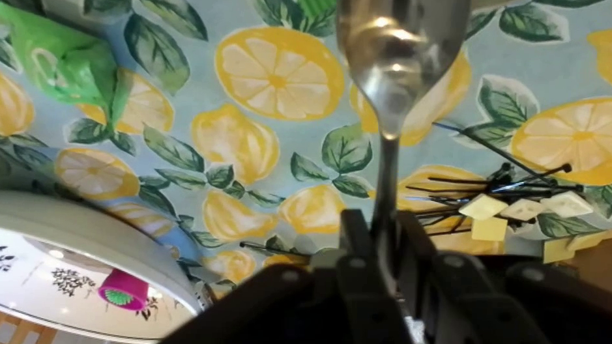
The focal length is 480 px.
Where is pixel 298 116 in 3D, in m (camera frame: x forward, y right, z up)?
(0.317, -0.005, 0.037)

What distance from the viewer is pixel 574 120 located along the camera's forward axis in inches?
11.10

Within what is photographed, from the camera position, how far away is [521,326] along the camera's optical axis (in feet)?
0.303

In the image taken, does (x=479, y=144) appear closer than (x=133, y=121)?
Yes

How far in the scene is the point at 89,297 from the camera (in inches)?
25.01

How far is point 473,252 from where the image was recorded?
419mm

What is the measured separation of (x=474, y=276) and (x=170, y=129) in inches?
11.08

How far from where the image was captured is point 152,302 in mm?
610

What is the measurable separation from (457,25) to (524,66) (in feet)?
0.444

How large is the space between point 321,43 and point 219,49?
62 mm

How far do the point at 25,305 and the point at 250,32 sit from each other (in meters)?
0.535

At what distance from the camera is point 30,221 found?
1.282 ft

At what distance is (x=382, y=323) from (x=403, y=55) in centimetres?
8.3

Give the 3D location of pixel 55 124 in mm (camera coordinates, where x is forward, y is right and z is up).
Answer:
(372, -197, 38)

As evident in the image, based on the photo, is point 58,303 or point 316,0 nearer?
point 316,0

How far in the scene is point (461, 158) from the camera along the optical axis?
1.070ft

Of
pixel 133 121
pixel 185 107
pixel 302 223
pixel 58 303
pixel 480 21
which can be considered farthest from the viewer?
pixel 58 303

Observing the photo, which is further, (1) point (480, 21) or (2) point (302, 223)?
(2) point (302, 223)

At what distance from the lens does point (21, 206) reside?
1.333 feet

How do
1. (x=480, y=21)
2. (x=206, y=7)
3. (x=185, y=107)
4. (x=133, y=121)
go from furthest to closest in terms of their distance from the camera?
1. (x=133, y=121)
2. (x=185, y=107)
3. (x=206, y=7)
4. (x=480, y=21)

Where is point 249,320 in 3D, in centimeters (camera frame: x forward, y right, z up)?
(9.9, -1.2, -3.1)

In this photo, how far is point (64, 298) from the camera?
62.7 cm

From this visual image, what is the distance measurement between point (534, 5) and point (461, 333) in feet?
0.606
